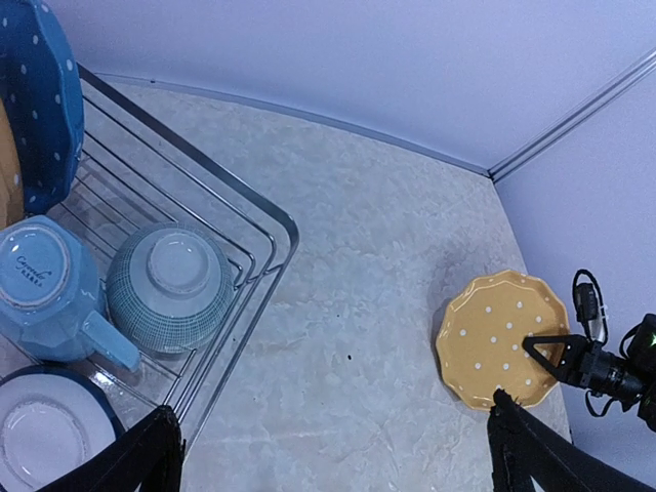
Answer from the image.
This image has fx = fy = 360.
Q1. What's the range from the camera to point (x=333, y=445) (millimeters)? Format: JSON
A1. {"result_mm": 327}

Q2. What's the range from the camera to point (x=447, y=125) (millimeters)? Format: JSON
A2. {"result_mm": 655}

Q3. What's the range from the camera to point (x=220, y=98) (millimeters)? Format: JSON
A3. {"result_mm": 453}

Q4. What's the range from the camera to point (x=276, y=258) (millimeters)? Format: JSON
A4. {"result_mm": 390}

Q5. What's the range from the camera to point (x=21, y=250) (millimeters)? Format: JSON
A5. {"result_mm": 142}

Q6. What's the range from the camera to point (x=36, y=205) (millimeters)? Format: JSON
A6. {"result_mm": 229}

